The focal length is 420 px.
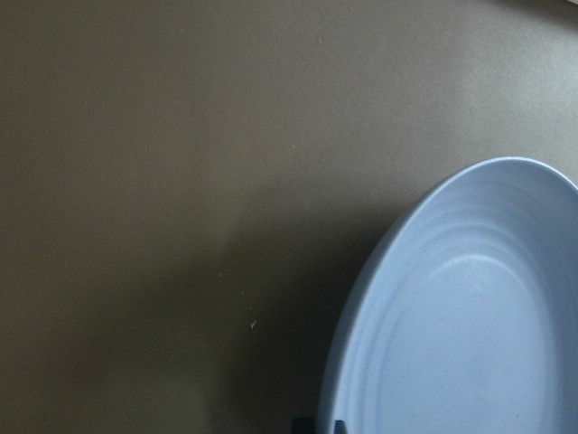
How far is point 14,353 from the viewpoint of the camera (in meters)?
0.145

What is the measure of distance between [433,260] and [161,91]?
135mm

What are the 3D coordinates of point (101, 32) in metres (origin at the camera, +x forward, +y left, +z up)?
(0.154, 0.069, 0.069)

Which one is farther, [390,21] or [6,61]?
[390,21]

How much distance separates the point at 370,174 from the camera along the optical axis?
202mm

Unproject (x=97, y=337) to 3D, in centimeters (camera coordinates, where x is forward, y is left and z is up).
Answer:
(15.5, 7.1, -4.4)

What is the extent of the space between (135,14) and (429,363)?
0.191 metres

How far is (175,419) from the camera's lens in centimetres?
16.7

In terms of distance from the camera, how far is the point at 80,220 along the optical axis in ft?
0.501

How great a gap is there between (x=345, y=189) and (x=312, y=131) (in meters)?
0.031

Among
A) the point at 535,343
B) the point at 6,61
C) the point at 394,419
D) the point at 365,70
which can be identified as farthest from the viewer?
the point at 535,343

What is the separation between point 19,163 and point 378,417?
16.8cm

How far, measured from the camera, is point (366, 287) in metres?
0.160

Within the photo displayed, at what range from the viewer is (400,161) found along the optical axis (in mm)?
209

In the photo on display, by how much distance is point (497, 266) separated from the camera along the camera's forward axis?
0.209 meters

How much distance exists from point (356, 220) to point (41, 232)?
0.425 ft

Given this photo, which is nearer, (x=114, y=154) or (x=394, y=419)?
(x=114, y=154)

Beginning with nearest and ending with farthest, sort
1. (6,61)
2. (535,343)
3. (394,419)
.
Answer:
(6,61) → (394,419) → (535,343)

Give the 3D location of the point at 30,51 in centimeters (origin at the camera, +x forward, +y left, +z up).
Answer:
(14.5, 9.0, 5.8)

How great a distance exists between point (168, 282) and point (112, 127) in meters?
0.063

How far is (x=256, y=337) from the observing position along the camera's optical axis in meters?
0.179

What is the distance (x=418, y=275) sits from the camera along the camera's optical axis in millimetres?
185
